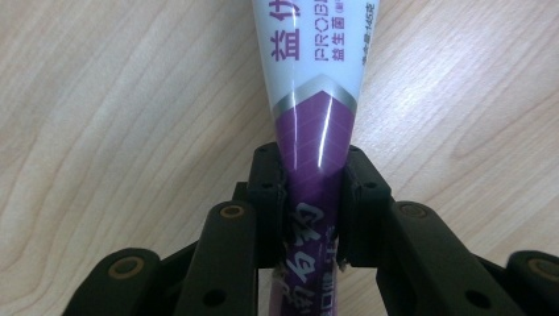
- How far is the point at <78, 235> to the wooden table at <104, 112>? Reply in plain English.
- Straight-line distance, the point at <78, 235> to the wooden table at <104, 112>: 0.057 metres.
- does the wooden table at <104, 112> sit further than 0.06 metres away from the lens
Answer yes or no.
- Yes.
- Camera-to-point at <127, 232> range? Use a full sentence.
- The depth at the point at <127, 232> is 0.125 metres.
- What's the depth of the point at <280, 32> in this frame? Use a full sentence.
- The estimated depth of the point at <280, 32> from the camera is 0.075 metres.
- Estimate how far from the lens the point at <508, 94> is. Use a full sentence.
- The camera sees the point at <508, 94> at a depth of 0.115 metres.
- Calculate the distance from the point at <127, 232> to the point at <240, 57>. Use a full sentence.
- The distance of the point at <127, 232> from the point at <240, 57> is about 0.090 metres.
